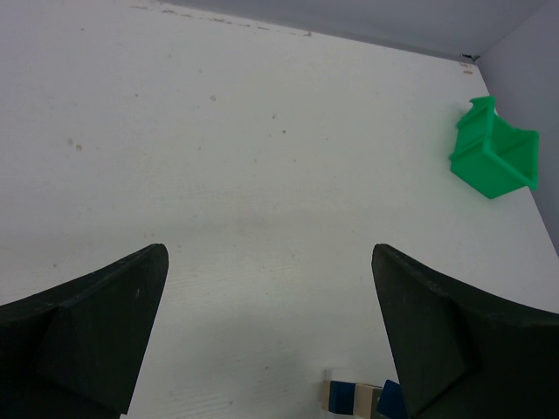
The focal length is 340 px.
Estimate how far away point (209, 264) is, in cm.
38.9
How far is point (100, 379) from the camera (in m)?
0.098
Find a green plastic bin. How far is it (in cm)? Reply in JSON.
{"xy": [493, 157], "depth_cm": 55.3}
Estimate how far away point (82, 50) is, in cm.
41.8
